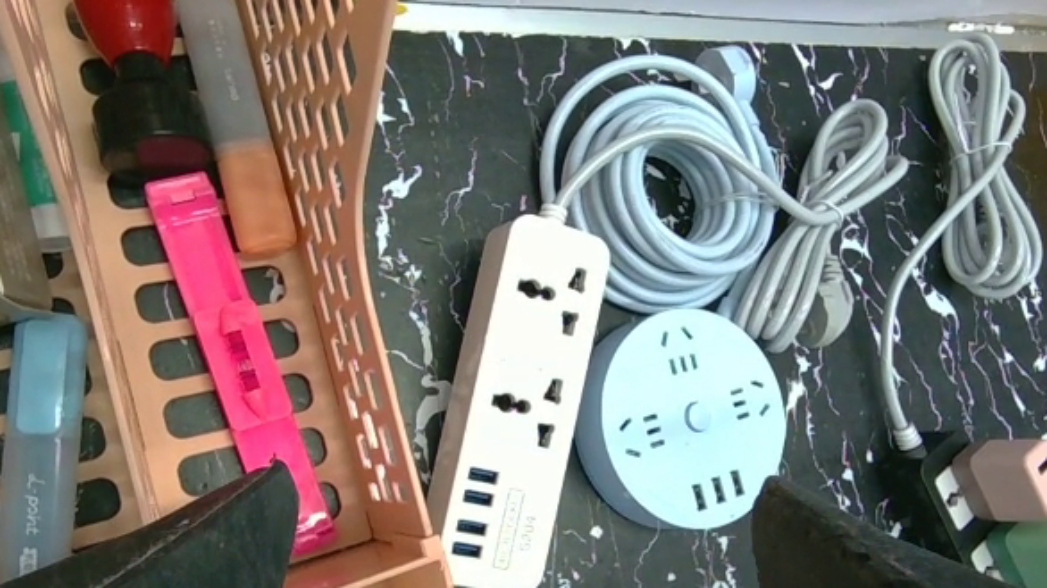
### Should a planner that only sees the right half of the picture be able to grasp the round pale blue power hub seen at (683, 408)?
yes

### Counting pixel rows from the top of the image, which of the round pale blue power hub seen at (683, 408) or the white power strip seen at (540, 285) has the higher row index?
the round pale blue power hub

